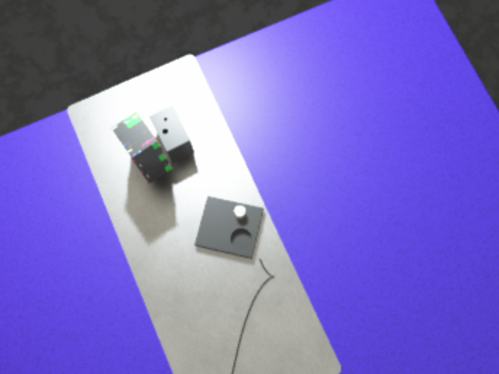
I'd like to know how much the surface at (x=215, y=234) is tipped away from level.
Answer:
Roughly 0°.
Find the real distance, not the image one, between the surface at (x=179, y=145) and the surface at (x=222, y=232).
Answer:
Roughly 0.167 metres.
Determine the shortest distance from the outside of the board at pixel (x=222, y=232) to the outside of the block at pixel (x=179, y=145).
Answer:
Roughly 0.086 metres.
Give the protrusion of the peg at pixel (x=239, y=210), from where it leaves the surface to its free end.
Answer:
Roughly 0.020 metres.
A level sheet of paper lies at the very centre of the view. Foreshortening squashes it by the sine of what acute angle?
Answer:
Roughly 75°.
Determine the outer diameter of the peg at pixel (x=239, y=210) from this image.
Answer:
Roughly 0.018 metres.
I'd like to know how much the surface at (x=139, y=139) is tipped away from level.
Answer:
Roughly 1°.
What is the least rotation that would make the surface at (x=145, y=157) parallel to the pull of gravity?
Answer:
Roughly 1°.
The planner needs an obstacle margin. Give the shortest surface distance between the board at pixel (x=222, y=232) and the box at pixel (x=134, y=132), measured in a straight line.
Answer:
Roughly 0.085 metres.
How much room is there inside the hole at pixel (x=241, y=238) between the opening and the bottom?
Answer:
Roughly 0.012 metres.
